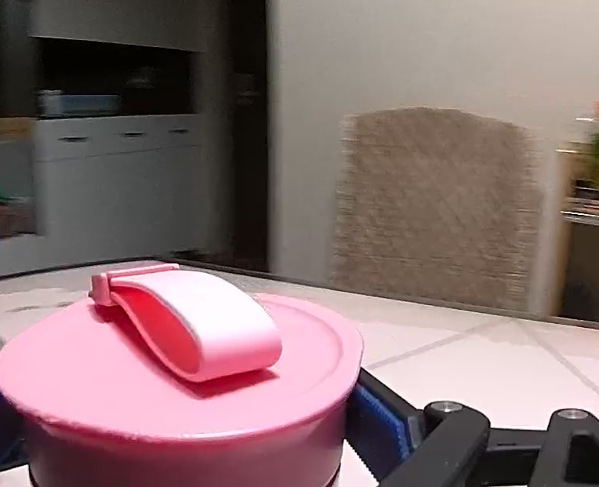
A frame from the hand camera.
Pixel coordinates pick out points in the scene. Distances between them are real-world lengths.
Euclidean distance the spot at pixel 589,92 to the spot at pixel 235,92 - 8 feet
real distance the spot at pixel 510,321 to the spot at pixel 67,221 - 7 feet
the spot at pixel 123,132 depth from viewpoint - 9 feet
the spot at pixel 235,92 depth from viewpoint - 10 feet
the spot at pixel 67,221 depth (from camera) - 8 feet
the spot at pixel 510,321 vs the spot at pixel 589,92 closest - the spot at pixel 510,321
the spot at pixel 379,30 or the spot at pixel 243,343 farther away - the spot at pixel 379,30
